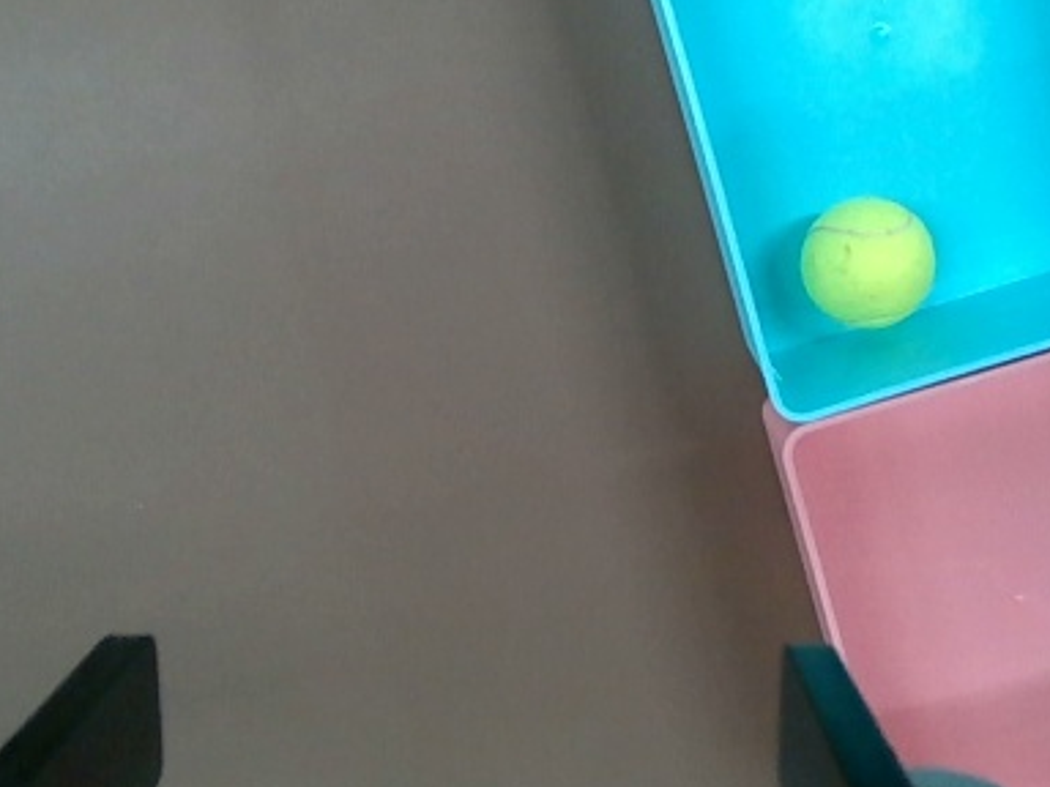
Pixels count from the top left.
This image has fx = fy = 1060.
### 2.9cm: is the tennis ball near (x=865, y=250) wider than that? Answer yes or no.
yes

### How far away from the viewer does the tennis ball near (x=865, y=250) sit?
20.3in

